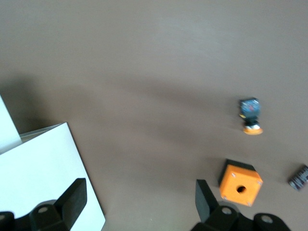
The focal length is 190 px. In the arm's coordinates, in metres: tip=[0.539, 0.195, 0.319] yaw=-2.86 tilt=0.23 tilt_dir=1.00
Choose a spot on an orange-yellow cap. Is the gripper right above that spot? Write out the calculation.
Orange-yellow cap: pixel (252, 130)
Where the gripper would land: (171, 106)
Error right in the image ≈ 0.190 m
Error up in the image ≈ -0.048 m
Image right, in the arm's axes = (cos(yaw), sin(yaw)) = (cos(-2.86), sin(-2.86)) = (-0.961, -0.278)
Image up, in the arm's axes = (-sin(yaw), cos(yaw)) = (0.278, -0.961)
Move = error right · image right + error up · image up = 0.190 · (-0.961, -0.278) + (-0.048) · (0.278, -0.961) = (-0.196, -0.007) m
Goal = tip + move = (0.539, 0.195) + (-0.196, -0.007) = (0.343, 0.188) m
Distance to move = √((-0.196)² + (-0.007)²) = 0.196 m
Lined up (within 0.02 m)? 0.196 ≥ 0.02, so no
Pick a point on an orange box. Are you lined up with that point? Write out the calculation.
Orange box: pixel (241, 183)
Where the gripper would land: (171, 106)
Error right in the image ≈ 0.169 m
Error up in the image ≈ -0.171 m
Image right, in the arm's axes = (cos(yaw), sin(yaw)) = (cos(-2.86), sin(-2.86)) = (-0.961, -0.278)
Image up, in the arm's axes = (-sin(yaw), cos(yaw)) = (0.278, -0.961)
Move = error right · image right + error up · image up = 0.169 · (-0.961, -0.278) + (-0.171) · (0.278, -0.961) = (-0.210, 0.117) m
Goal = tip + move = (0.539, 0.195) + (-0.210, 0.117) = (0.329, 0.312) m
Distance to move = √((-0.210)² + 0.117²) = 0.240 m
Lined up (within 0.02 m)? 0.240 ≥ 0.02, so no
